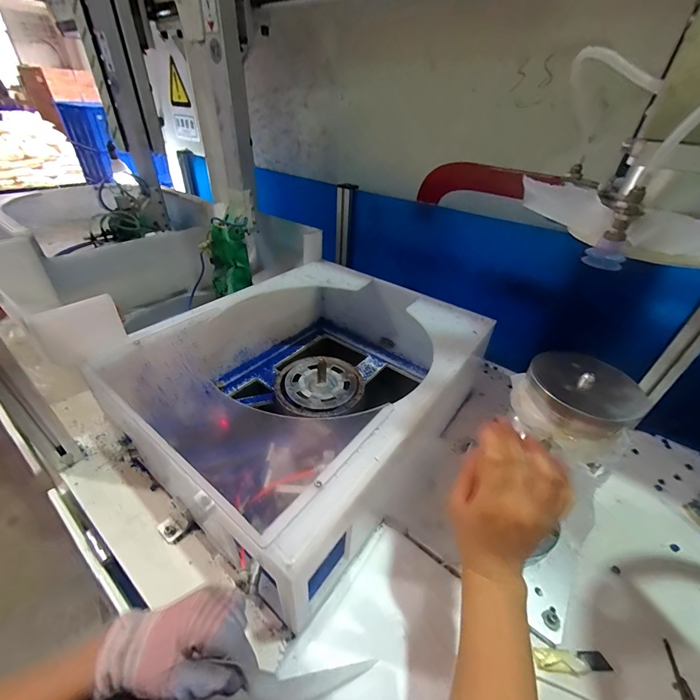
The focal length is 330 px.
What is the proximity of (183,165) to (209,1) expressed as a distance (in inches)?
29.97

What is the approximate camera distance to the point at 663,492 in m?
0.576

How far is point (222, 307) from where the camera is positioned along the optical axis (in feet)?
2.130

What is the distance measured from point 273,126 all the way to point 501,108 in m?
0.766

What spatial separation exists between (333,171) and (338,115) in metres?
0.158

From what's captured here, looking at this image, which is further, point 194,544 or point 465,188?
point 465,188

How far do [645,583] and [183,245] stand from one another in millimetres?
1331

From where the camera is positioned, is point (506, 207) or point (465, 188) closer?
point (506, 207)

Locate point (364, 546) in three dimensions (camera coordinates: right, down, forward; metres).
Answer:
(0.020, 0.285, 0.476)

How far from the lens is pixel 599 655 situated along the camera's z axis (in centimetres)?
39.2

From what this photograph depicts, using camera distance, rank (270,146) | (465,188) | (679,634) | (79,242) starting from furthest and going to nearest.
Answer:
(270,146) > (79,242) > (465,188) > (679,634)

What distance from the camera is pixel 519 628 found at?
0.287 metres

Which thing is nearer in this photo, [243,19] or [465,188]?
[243,19]

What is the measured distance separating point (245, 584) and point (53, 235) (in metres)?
1.253

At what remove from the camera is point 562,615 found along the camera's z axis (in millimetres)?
415

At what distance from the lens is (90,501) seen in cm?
51.8

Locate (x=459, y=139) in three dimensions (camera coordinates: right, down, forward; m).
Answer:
(0.304, -0.586, 0.914)

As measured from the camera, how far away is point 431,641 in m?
0.398

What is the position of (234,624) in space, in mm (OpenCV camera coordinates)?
(-111, 265, 317)

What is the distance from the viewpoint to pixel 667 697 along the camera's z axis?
36.9cm

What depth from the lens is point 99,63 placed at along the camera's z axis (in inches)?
38.19

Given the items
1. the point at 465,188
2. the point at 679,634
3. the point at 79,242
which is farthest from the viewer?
the point at 79,242

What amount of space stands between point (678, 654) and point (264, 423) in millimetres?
631
